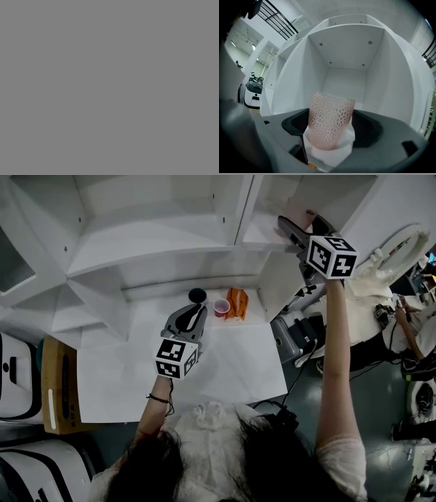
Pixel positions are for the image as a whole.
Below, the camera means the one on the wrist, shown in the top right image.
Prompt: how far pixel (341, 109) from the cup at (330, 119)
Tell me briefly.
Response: Pixel (341, 109) and the cup at (330, 119) are 1.9 centimetres apart.

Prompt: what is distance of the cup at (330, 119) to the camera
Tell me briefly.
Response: The distance between the lens and the cup at (330, 119) is 5.5 centimetres.

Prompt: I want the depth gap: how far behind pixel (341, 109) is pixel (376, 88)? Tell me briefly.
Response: From the viewpoint, pixel (376, 88) is farther than pixel (341, 109) by approximately 7.0 centimetres.

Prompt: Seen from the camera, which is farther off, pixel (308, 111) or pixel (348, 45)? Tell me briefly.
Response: Of pixel (308, 111) and pixel (348, 45), the one with the larger depth is pixel (348, 45).

